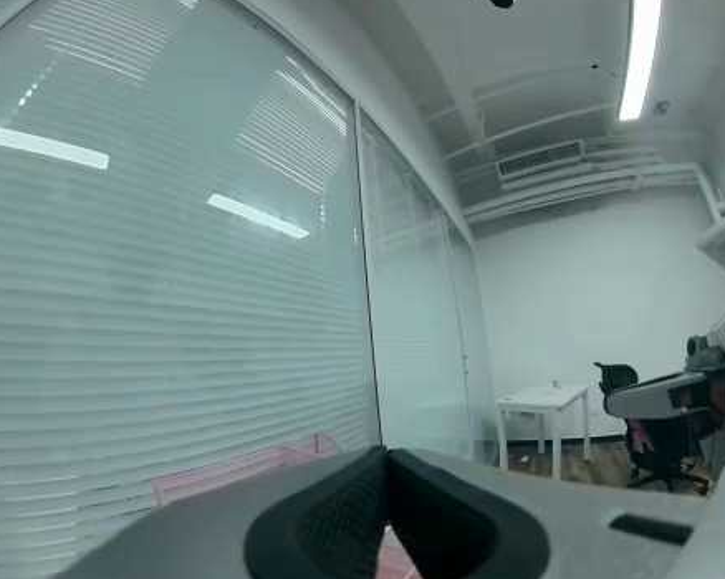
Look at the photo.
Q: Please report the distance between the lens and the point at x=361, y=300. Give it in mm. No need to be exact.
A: roughly 783 mm
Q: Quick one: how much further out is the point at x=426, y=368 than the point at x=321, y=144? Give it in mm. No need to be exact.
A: roughly 237 mm
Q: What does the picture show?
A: A wide-angle view past dark gripper fingers shows a room with a tall glass partition and blinds on the left, and a white table and black office chair near the far wall.
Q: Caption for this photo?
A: Office room with glass partition and blinds
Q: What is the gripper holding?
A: The gripper doesn't appear to be holding anything.
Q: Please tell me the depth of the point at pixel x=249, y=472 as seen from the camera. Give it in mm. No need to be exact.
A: roughly 345 mm
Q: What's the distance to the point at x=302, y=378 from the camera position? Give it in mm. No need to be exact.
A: roughly 523 mm
